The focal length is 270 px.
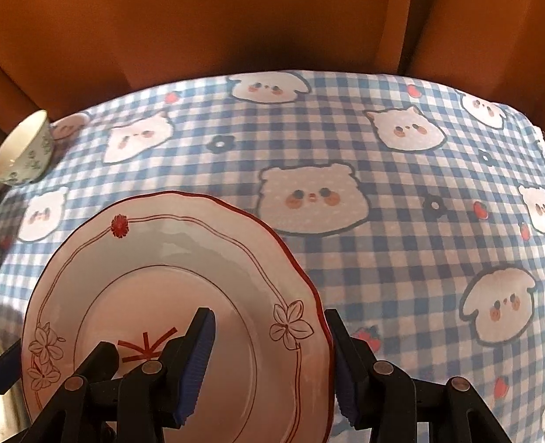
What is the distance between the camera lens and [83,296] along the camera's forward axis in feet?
0.431

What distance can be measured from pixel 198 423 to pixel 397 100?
39.8cm

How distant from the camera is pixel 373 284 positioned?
7.94 inches

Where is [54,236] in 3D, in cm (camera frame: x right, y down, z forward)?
(-25.4, 1.1, 23.9)

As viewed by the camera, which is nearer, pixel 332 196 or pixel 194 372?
pixel 194 372

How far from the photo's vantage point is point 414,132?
28.6cm

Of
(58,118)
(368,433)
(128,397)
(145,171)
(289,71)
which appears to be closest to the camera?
(128,397)

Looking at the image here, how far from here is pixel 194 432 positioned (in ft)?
0.318

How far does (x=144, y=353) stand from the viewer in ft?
0.398

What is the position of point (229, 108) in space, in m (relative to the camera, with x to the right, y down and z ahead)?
(-0.052, -0.141, 0.313)

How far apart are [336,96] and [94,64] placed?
1.170 feet

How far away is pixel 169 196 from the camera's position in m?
0.136

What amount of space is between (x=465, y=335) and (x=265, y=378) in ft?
0.611

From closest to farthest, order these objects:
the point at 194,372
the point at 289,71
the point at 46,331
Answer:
1. the point at 194,372
2. the point at 46,331
3. the point at 289,71

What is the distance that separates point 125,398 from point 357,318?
17.3cm

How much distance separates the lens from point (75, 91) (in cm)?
32.2

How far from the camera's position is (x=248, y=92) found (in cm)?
32.8

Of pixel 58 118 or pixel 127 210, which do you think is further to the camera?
pixel 58 118

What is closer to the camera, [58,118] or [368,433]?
[368,433]

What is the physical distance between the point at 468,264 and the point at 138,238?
0.271m

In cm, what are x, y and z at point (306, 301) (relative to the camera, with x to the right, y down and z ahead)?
(1.3, 3.1, 10.2)

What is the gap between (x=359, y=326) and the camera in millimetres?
186

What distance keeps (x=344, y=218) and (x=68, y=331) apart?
0.230 meters
